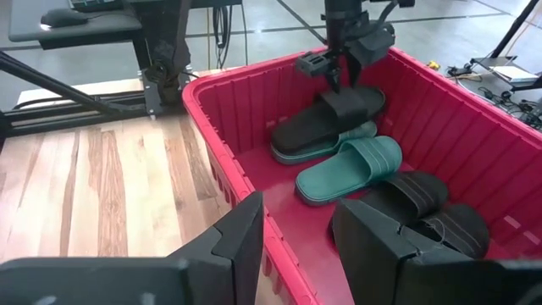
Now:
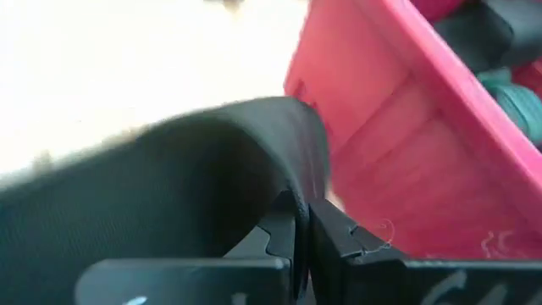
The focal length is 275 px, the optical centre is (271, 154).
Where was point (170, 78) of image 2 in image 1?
[139, 172]
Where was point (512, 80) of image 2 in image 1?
[379, 130]
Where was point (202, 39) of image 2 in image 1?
[161, 144]
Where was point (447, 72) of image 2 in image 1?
[217, 154]
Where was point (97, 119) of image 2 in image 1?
[95, 202]
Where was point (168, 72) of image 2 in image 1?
[137, 168]
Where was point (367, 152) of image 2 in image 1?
[233, 196]
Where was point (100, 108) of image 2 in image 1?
[96, 196]
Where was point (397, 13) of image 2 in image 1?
[203, 132]
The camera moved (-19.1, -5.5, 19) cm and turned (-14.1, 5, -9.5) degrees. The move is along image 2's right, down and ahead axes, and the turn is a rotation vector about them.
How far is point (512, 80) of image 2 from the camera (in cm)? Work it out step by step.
In image 1: (379, 130)
Lens distortion: small
Corrected for the turn = (379, 130) rotated by (14.1, -5, 9.5) degrees = (364, 78)
Disparity in x = 364 - 512 = -148 px
Pixels from centre = 364 - 271 = 93 px
Depth = (focal length * move right - pixels from centre * move ahead) / disparity = (275 * (-19.1) - 93 * 19) / (-148) = (-5252.5 - 1767) / (-148) = -7019.5 / (-148) = 47.4 cm
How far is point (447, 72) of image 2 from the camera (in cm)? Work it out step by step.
In image 1: (217, 154)
Lens distortion: small
Corrected for the turn = (217, 154) rotated by (14.1, -5, 9.5) degrees = (196, 73)
Disparity in x = 196 - 447 = -251 px
Pixels from centre = 196 - 271 = -75 px
Depth = (focal length * move right - pixels from centre * move ahead) / disparity = (275 * (-19.1) - (-75) * 19) / (-251) = (-5252.5 - (-1425)) / (-251) = -3827.5 / (-251) = 15.2 cm
